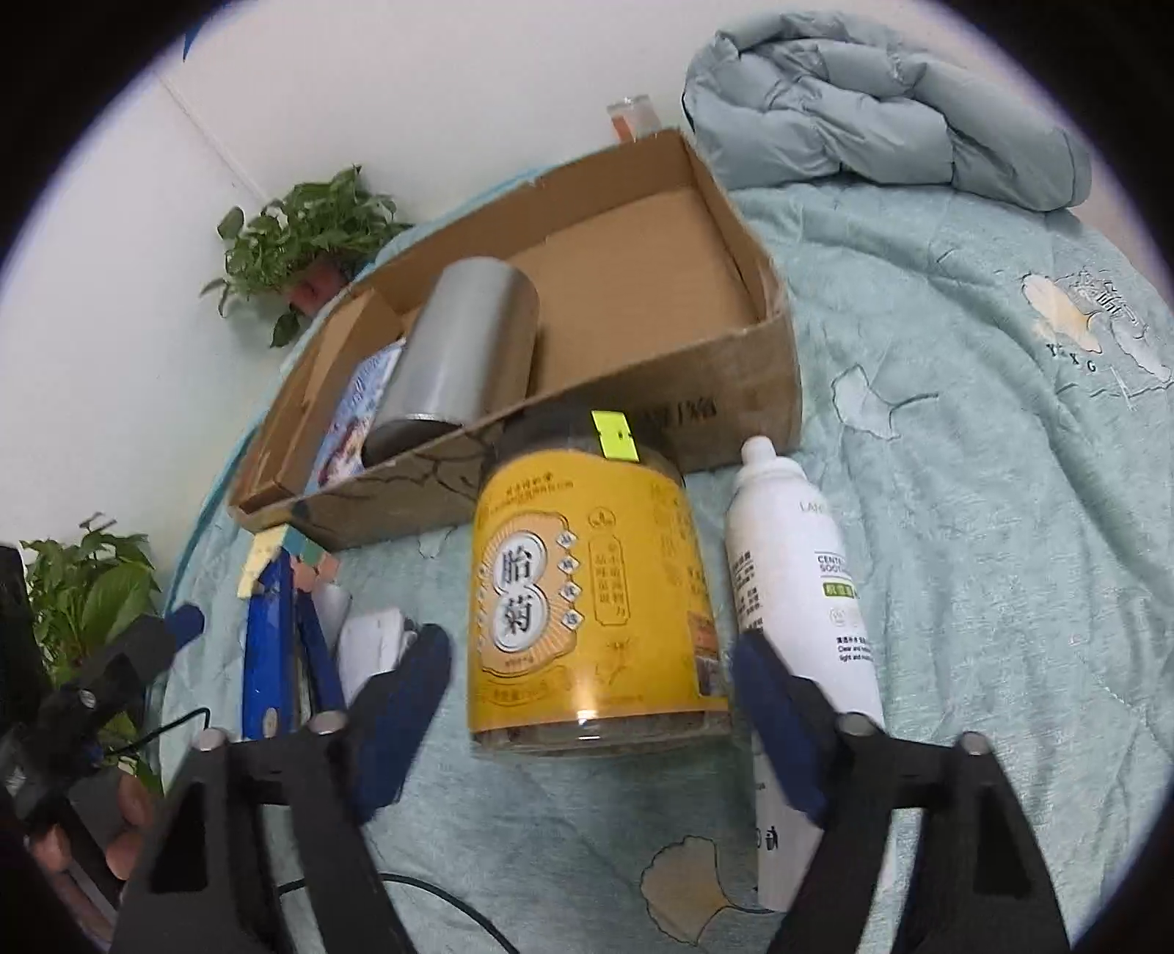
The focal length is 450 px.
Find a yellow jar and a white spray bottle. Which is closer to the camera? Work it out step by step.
Yellow jar: at (593, 637), depth ≈ 11.0 cm
White spray bottle: at (784, 544), depth ≈ 14.1 cm
Comparison: 11.0 < 14.1
Closer: yellow jar
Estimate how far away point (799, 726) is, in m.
0.072
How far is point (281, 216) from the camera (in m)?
0.645
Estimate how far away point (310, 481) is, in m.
0.319
